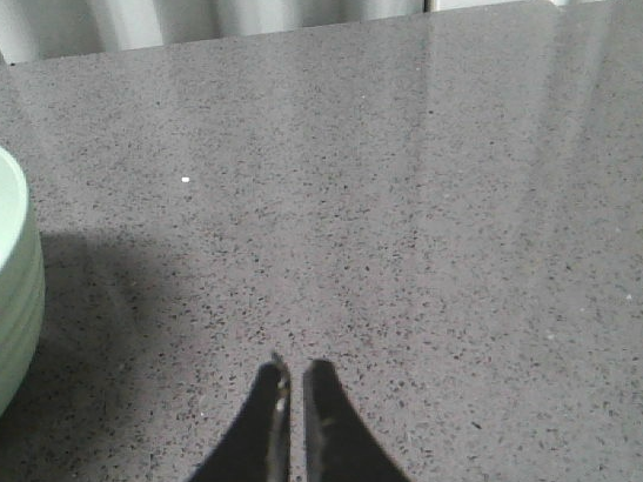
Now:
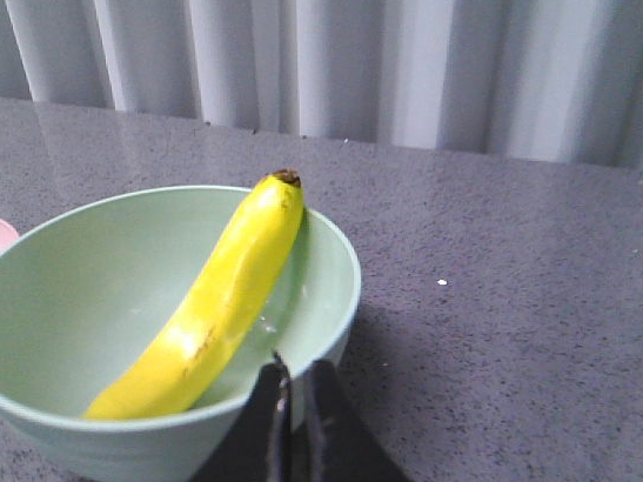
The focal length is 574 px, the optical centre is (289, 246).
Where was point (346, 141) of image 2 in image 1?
[62, 58]
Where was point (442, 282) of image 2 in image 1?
[185, 179]
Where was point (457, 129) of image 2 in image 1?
[179, 17]
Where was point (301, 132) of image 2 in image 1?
[7, 60]
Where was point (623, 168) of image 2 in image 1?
[345, 23]
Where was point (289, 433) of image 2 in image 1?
on the gripper
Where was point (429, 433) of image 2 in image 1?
[188, 338]
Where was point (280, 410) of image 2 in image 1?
on the gripper
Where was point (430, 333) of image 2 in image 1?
[179, 235]
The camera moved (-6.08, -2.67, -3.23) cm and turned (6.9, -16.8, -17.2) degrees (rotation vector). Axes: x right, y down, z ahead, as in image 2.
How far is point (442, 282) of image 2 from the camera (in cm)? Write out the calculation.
Same point in image 1: (185, 179)
Lens distortion: small
Without the rotation = (185, 179) rotated by (-6.9, 16.8, 17.2) degrees = (366, 246)
Parallax in x = 366 − 442 = -76 px
Pixels from centre = 366 − 289 = 77 px
Depth = (focal length × move right − pixels from centre × move ahead) / parallax = (574 × (-6.08) − 77 × (-3.23)) / (-76) = (-3489.92 − (-248.71)) / (-76) = -3241.21 / (-76) = 42.6 cm
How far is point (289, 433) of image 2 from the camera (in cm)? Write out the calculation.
Same point in image 1: it moves with the camera, so can't triangulate
Depth ≈ 8.9 cm
